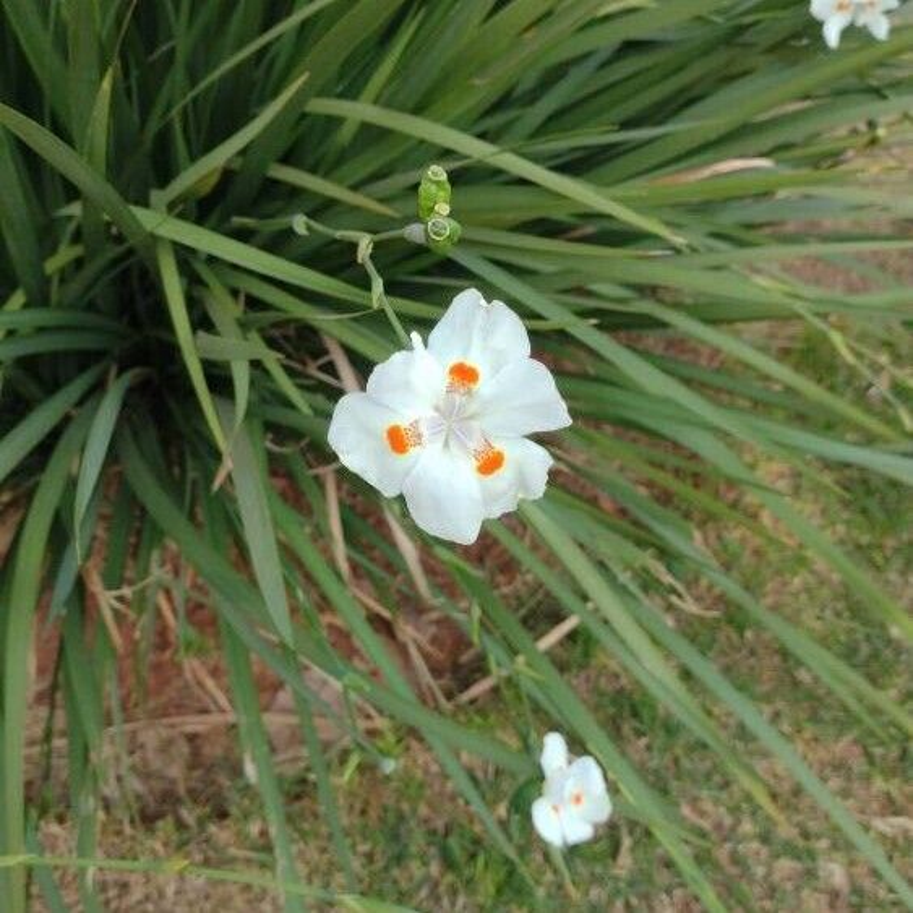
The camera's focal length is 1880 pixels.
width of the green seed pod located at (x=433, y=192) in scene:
0.008 meters
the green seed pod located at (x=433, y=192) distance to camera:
0.464 meters
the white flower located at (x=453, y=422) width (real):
0.053 meters
